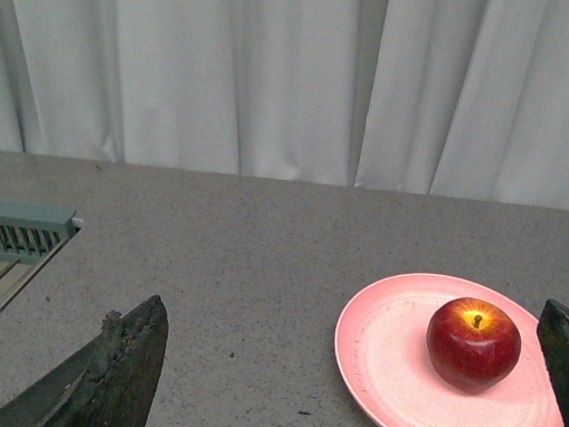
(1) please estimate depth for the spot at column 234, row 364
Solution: 43.4 cm
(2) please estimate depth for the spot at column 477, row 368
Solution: 36.8 cm
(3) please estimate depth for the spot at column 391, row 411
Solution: 38.4 cm
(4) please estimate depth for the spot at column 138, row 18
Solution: 67.8 cm
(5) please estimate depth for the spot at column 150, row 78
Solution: 72.4 cm
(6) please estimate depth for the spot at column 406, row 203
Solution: 71.4 cm
